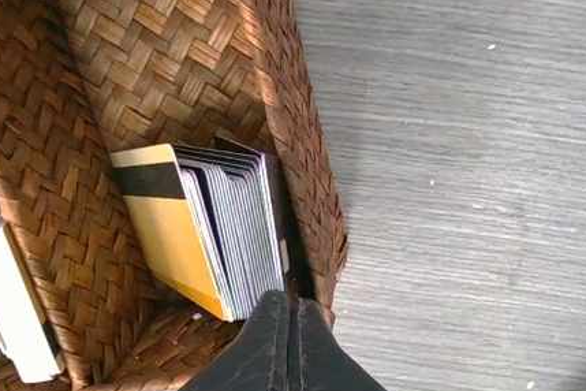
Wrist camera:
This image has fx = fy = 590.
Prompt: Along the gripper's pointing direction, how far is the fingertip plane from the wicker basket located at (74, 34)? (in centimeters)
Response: 13.8 centimeters.

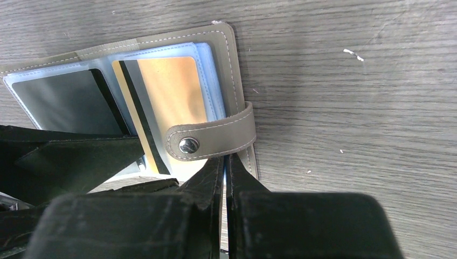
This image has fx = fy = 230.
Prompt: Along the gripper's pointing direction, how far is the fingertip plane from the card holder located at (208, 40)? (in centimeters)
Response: 2.7 centimeters.

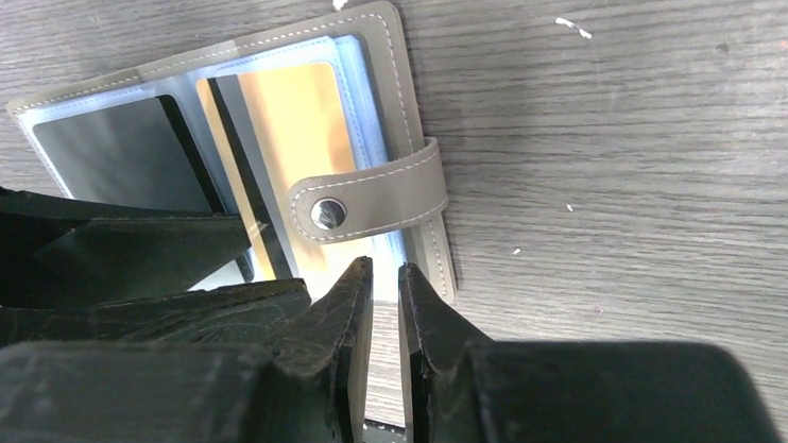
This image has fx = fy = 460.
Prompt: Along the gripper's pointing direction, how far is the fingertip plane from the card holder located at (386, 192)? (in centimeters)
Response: 0.8 centimeters.

